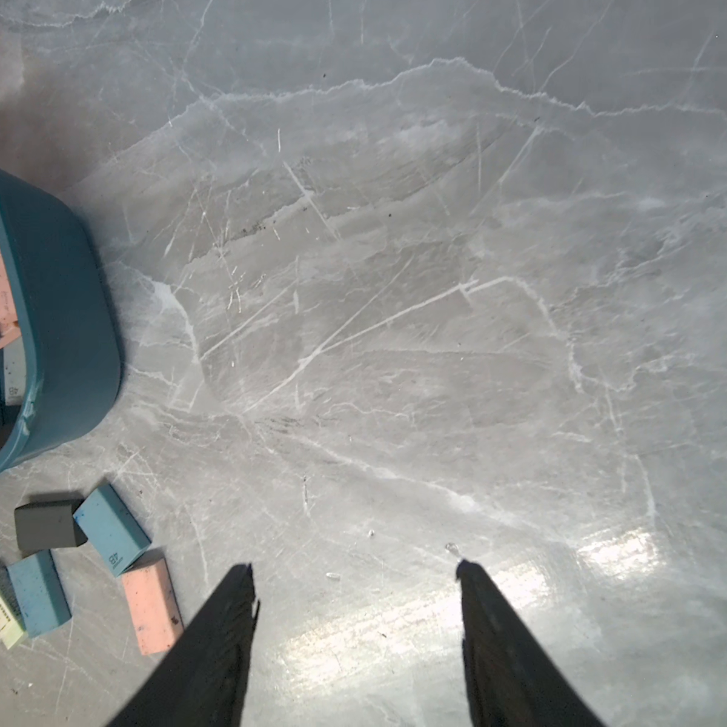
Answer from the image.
> Along the camera's axes, how far is it from the pink eraser at 149,592 to the grey-blue eraser at 112,531 in each of left/right, up/down and forward/back?
0.9 inches left, 1.2 inches up and 0.2 inches forward
> Does the grey-blue eraser at 112,531 have a width below 2.6 inches?
yes
